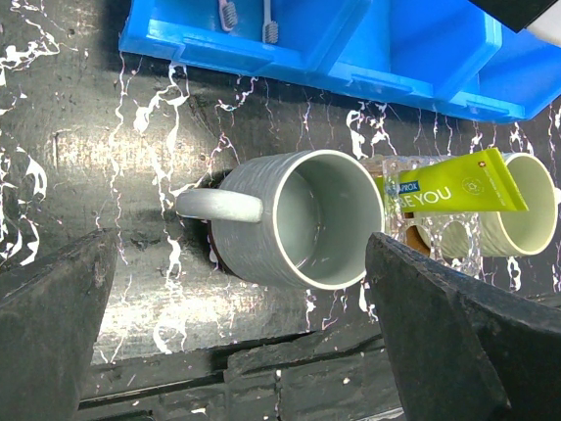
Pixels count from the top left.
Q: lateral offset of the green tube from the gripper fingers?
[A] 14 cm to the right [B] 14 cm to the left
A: [A] 14 cm to the right
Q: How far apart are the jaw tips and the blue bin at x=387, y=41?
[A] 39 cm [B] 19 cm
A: [A] 39 cm
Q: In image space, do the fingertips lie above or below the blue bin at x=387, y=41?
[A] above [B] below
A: [B] below
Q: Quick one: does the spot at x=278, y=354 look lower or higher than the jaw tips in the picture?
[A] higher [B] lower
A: [B] lower
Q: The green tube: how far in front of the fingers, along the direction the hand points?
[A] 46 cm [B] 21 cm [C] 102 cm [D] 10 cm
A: [D] 10 cm
